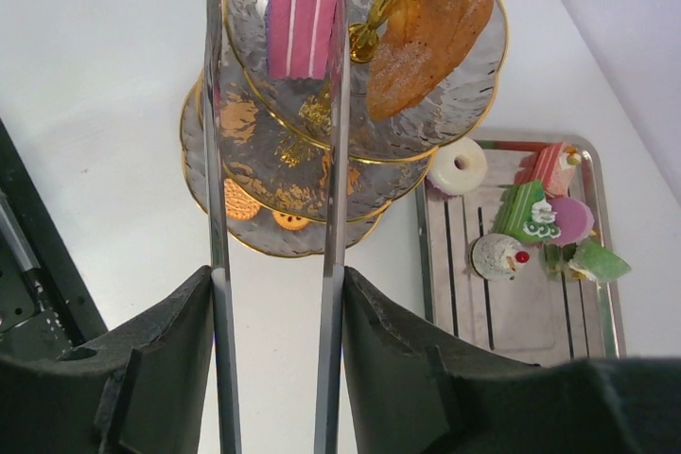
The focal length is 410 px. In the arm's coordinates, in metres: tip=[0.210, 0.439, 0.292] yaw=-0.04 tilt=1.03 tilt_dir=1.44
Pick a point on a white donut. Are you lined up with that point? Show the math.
White donut: at (459, 167)
Going straight down, the gripper lands at: (237, 279)
Error right in the picture ~ 0.254 m
Error up in the picture ~ 0.129 m
Picture right, in the arm's axes = (cos(yaw), sin(yaw)) = (cos(-0.04), sin(-0.04)) = (0.999, -0.040)
Picture up, in the arm's axes = (-sin(yaw), cos(yaw)) = (0.040, 0.999)
Move = error right * picture right + error up * picture up = 0.254 * (0.999, -0.040) + 0.129 * (0.040, 0.999) = (0.259, 0.119) m
Target = tip + move = (0.210, 0.439) + (0.259, 0.119) = (0.469, 0.558) m
Distance to move = sqrt(0.259**2 + 0.119**2) = 0.285 m
Lined up (within 0.02 m)? 0.285 >= 0.02, so no
